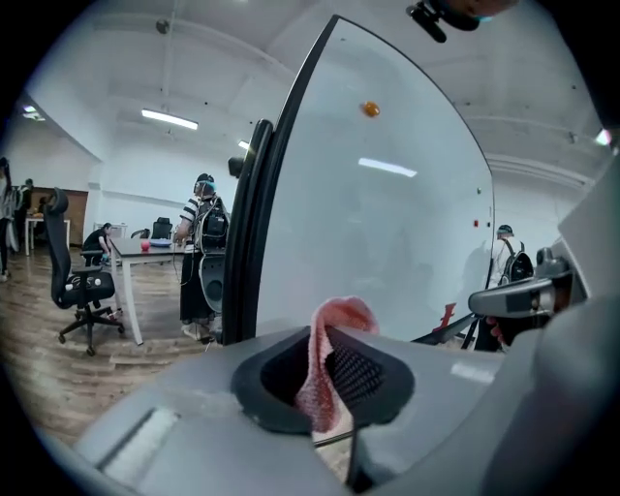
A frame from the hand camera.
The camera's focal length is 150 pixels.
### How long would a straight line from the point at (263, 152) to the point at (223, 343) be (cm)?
23.0 cm

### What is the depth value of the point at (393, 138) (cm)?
21.1 cm

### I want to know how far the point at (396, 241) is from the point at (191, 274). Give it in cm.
118.5 cm

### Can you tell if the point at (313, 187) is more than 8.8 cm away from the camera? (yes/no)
yes

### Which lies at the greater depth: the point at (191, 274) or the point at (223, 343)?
the point at (191, 274)

